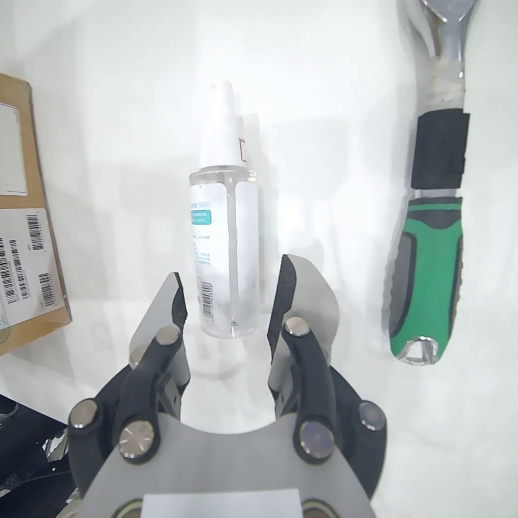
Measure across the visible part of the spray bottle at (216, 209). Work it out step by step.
True size ≈ 3.9 cm
Edges: (190, 211), (258, 208)
Size in the image = √((258 − 190)² + (211 − 208)²) = 68 px
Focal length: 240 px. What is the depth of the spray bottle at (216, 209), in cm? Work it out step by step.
Distance from the camera = focal length × true size ÷ size in the image = 240 × 3.9 ÷ 68 = 13.8 cm
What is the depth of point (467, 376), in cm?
13.6
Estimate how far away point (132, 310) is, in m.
0.224
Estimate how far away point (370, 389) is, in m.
0.161
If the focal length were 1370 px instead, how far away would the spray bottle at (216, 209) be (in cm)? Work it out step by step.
Distance from the camera = focal length × true size ÷ size in the image = 1370 × 3.9 ÷ 68 = 78.6 cm
